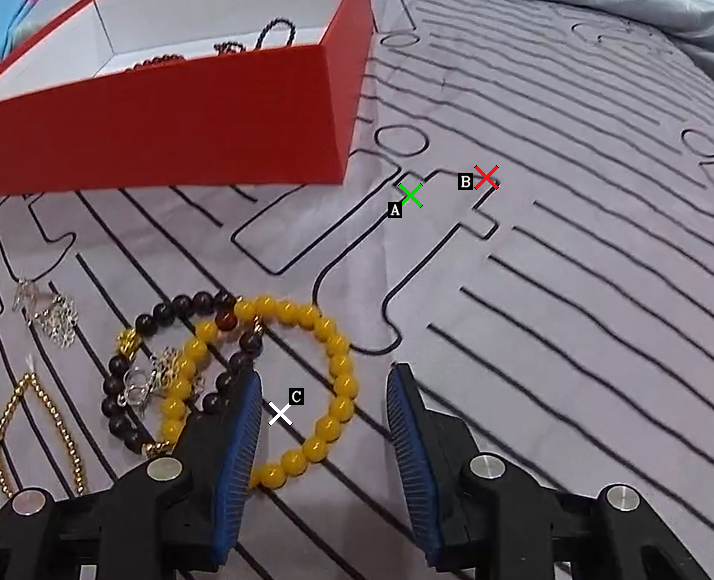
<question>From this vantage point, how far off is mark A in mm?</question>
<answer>188mm</answer>
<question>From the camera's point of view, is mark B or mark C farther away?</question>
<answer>mark B</answer>
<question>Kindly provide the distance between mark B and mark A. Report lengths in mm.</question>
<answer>36mm</answer>
